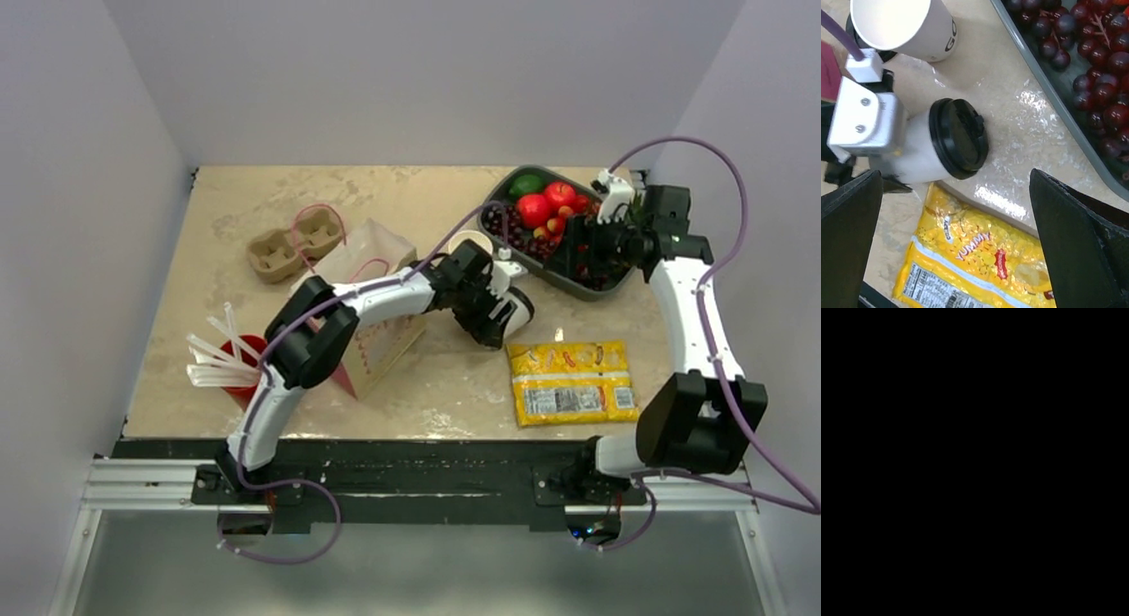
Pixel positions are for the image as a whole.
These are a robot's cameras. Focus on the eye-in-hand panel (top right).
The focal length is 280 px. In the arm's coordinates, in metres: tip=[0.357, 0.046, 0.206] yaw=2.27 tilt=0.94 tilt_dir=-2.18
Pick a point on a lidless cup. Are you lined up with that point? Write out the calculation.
Lidless cup: pixel (903, 11)
Spot straight below the gripper: (1011, 160)
Error right in the image: about -0.080 m
Error up in the image: about 0.141 m
Image right, in the arm's axes = (cos(yaw), sin(yaw)) = (cos(2.27), sin(2.27)) = (-0.644, 0.765)
Image up, in the arm's axes = (-sin(yaw), cos(yaw)) = (-0.765, -0.644)
Move = error right * image right + error up * image up = -0.080 * (-0.644, 0.765) + 0.141 * (-0.765, -0.644) = (-0.056, -0.152) m
New position = tip + move = (0.357, 0.046) + (-0.056, -0.152) = (0.301, -0.106) m
Length of the move = sqrt((-0.056)^2 + (-0.152)^2) = 0.162 m
Lined up (within 0.02 m)? 0.162 >= 0.02, so no
